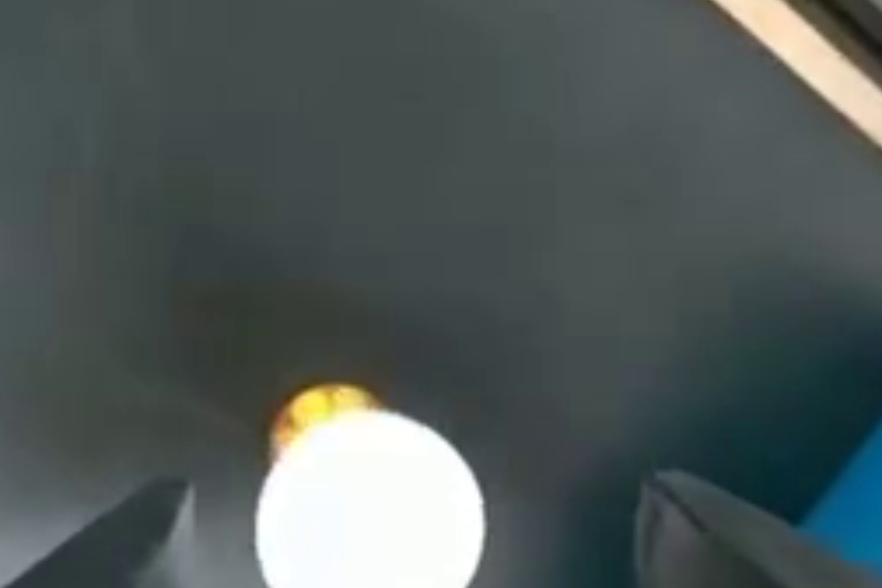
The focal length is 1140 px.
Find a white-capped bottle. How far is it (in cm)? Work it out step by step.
Pixel: (369, 526)
Edge pixels: (261, 496), (480, 542)
Size in the image = √((480 - 261)² + (542 - 496)²) = 224 px
Real size ≈ 2.7 cm
Distance = focal length × real size / size in the image = 1140 × 2.7 / 224 = 13.7 cm
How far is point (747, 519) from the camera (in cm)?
9.2
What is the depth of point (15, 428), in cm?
19.4
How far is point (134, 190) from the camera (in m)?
0.193
